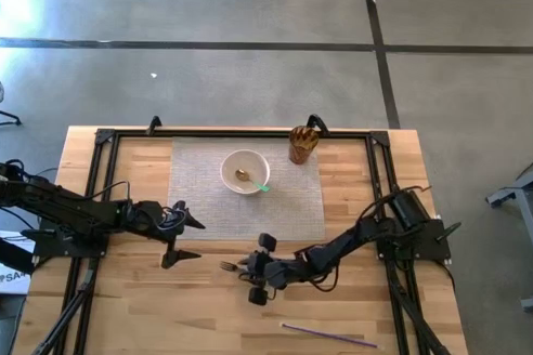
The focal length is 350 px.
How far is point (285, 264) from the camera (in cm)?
80.0
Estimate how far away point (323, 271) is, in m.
0.825
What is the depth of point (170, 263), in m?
0.856
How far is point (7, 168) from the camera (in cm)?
70.8
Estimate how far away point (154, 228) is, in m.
0.876
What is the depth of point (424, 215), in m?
0.667
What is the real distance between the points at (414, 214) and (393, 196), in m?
0.054
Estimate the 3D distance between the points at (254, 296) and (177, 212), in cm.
29.0
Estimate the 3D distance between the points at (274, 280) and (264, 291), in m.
0.120
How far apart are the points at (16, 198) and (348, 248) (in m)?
0.696
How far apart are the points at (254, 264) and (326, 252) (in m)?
0.181
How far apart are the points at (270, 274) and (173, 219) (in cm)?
27.1
